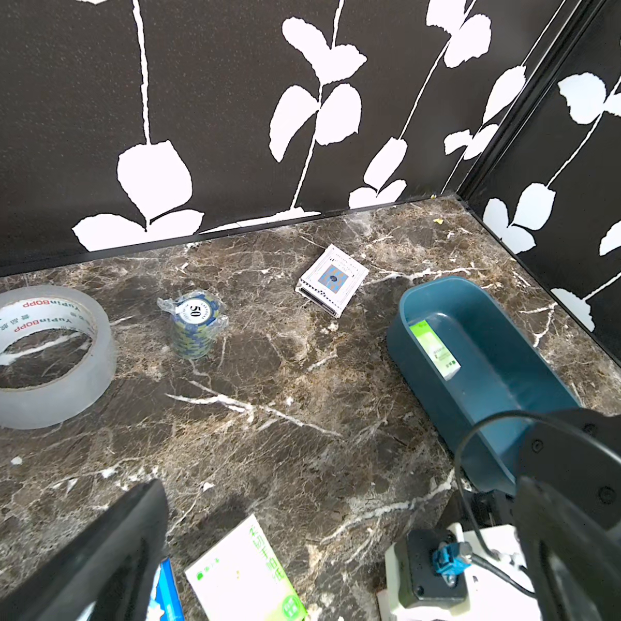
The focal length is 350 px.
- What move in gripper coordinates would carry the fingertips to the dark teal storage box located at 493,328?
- 200 millimeters right, 158 millimeters down and 345 millimeters forward
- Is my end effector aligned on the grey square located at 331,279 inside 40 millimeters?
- no
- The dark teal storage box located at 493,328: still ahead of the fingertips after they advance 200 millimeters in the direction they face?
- yes
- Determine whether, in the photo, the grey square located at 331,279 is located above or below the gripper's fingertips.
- above
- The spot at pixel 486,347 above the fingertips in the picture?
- yes
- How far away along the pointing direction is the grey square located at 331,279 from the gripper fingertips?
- about 354 millimeters
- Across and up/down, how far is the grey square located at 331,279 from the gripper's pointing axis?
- 20 millimeters left and 93 millimeters down
